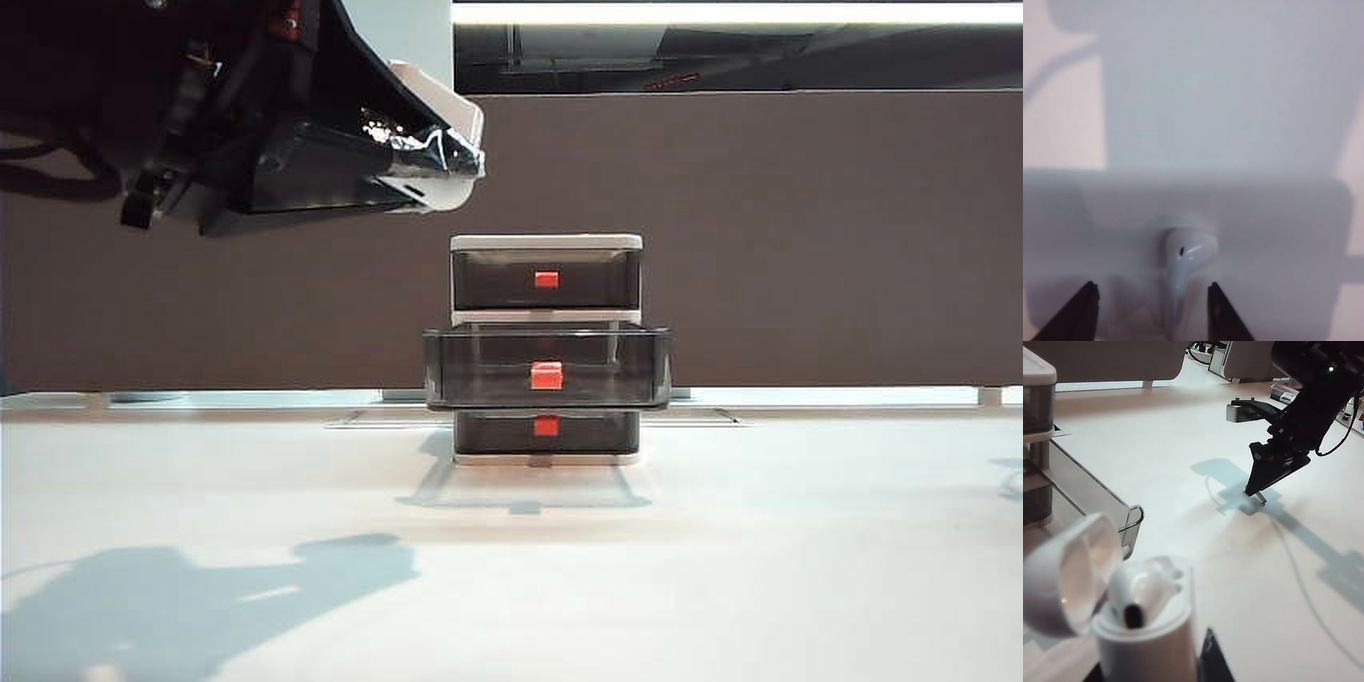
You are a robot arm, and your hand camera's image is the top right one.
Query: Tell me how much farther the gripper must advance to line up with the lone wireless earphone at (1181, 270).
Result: around 0.5 inches
